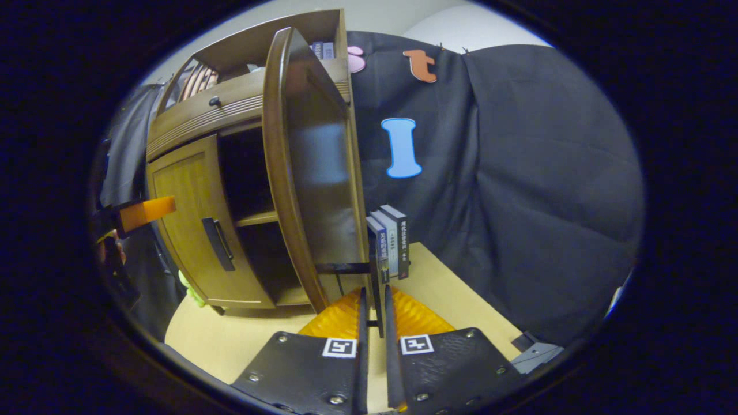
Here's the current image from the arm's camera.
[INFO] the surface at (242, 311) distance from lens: 50.5 cm.
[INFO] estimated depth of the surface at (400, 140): 76.8 cm.
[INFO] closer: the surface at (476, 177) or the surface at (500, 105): The surface at (500, 105).
